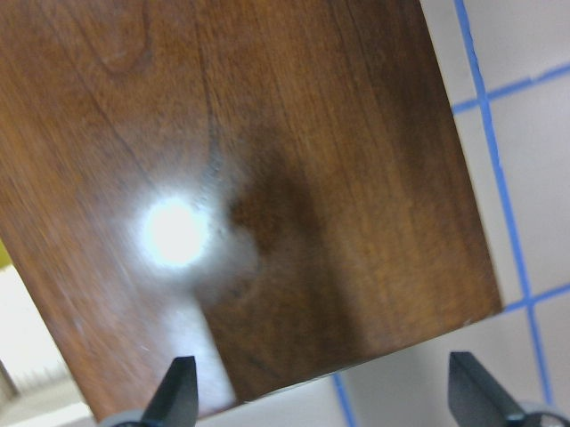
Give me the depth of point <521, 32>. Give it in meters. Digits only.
0.427
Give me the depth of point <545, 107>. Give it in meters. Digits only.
0.443
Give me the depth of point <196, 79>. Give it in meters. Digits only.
0.222
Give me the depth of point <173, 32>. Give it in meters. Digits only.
0.217
